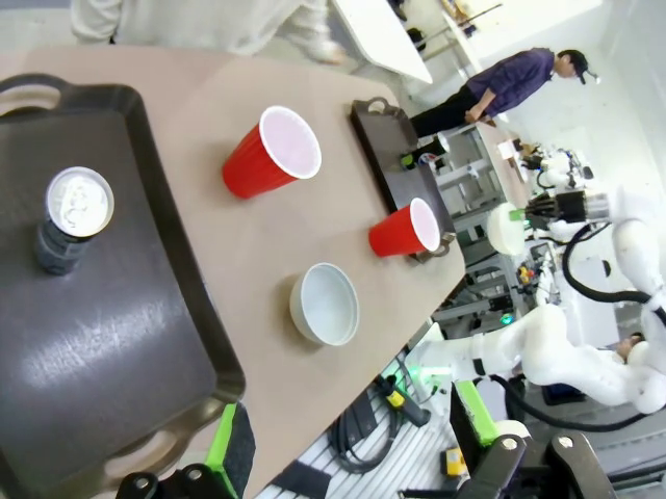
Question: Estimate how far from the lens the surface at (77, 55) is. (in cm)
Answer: It's roughly 33.3 centimeters from the lens.

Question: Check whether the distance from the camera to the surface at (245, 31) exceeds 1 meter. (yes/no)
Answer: no

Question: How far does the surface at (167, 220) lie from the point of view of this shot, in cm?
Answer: About 38.5 centimeters.

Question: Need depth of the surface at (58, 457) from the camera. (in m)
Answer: Maybe 0.239 meters.

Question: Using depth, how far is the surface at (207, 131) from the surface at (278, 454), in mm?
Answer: Close to 449 millimeters.

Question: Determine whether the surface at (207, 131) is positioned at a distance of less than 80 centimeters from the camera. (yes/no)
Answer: yes

